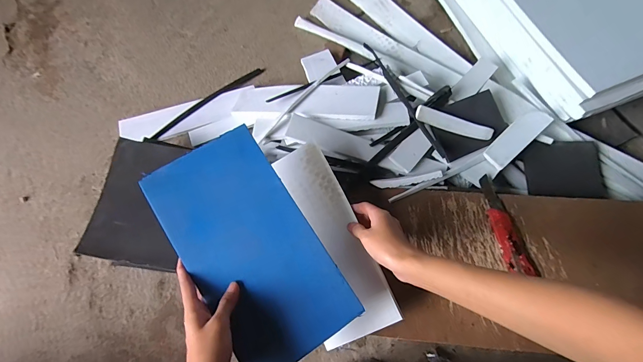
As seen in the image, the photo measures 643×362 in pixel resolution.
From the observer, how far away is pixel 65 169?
2.141 ft

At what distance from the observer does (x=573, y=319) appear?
25.4 cm

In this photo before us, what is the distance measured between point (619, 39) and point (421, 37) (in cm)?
42.7

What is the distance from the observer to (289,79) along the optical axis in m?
0.685

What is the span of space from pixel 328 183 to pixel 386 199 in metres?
0.105

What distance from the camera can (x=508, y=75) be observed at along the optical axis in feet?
2.116

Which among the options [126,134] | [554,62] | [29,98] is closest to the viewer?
[554,62]

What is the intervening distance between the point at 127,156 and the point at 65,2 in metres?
0.590

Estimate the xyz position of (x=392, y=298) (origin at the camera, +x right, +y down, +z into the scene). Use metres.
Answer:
(0.094, 0.154, 0.421)

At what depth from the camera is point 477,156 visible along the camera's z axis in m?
0.541

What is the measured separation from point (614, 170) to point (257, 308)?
62.7 cm

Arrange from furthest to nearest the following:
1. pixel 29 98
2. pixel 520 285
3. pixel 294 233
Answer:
1. pixel 29 98
2. pixel 294 233
3. pixel 520 285

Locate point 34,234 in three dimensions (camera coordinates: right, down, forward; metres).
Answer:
(-0.532, 0.099, 0.592)

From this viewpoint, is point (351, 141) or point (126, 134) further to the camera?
point (126, 134)

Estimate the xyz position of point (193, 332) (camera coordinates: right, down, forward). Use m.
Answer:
(-0.130, 0.154, 0.324)

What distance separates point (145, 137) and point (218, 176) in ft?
0.965

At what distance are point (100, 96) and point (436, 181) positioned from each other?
726mm

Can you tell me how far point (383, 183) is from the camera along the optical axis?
20.70 inches

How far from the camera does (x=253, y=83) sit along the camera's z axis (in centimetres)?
69.3

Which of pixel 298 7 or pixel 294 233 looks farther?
pixel 298 7

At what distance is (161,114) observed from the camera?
67.0cm

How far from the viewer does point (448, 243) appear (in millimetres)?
494
